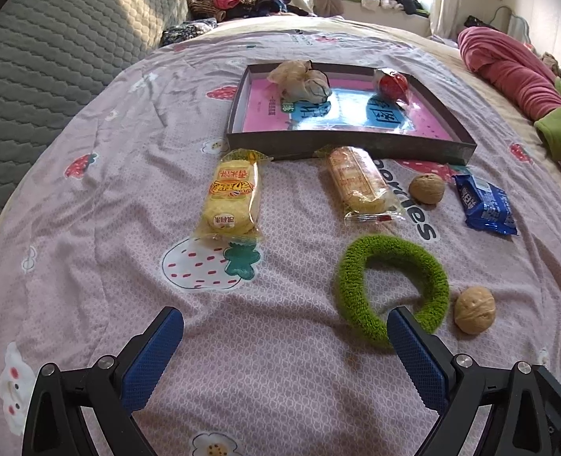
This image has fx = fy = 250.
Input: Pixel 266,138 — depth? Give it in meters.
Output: 0.231
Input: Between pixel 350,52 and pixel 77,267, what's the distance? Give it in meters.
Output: 0.653
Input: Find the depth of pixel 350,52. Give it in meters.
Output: 0.466
